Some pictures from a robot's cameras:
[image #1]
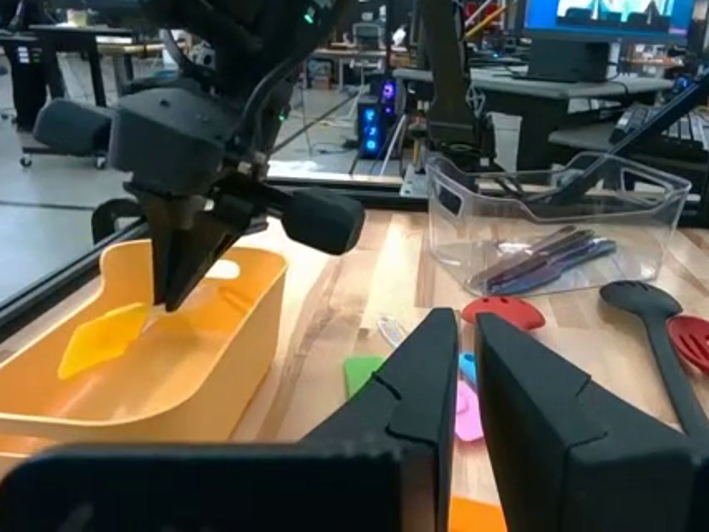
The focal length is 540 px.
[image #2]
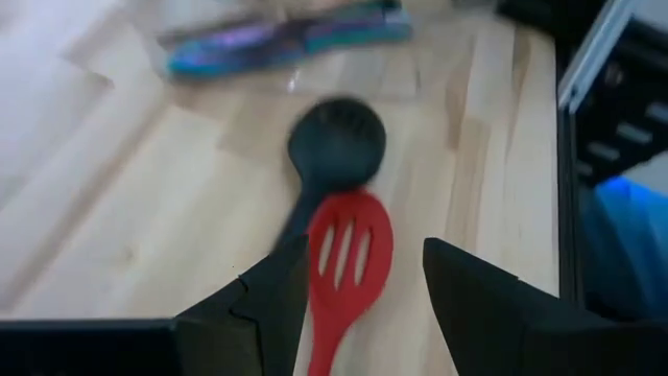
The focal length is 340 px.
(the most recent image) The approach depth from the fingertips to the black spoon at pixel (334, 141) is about 15.0 cm.
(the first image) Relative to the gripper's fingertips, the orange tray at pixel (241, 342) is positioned 11.4 cm left, 11.0 cm down and 17.8 cm forward.
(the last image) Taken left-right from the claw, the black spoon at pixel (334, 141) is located 1.2 cm left.
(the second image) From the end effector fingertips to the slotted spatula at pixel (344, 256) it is 11.9 cm.
